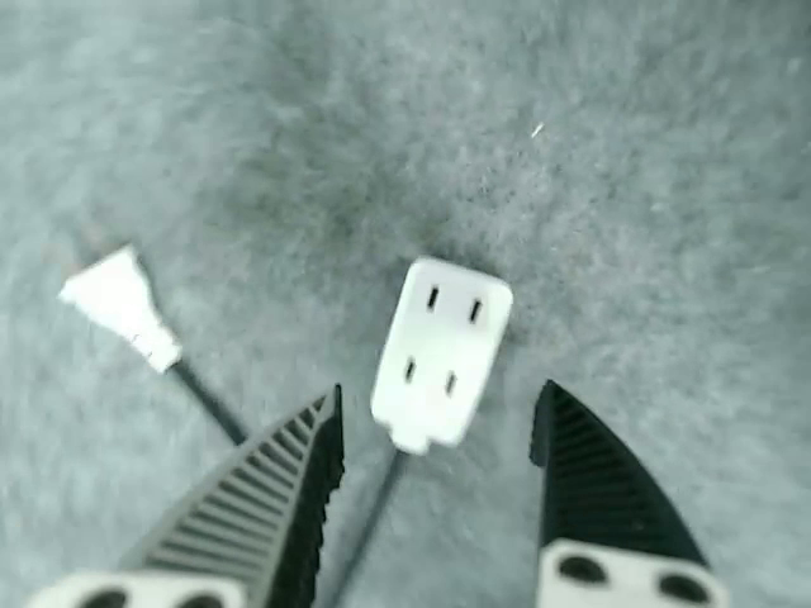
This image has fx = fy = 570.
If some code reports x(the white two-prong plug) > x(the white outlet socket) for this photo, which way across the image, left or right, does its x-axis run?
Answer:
left
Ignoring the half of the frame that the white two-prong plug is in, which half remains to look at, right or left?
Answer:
right
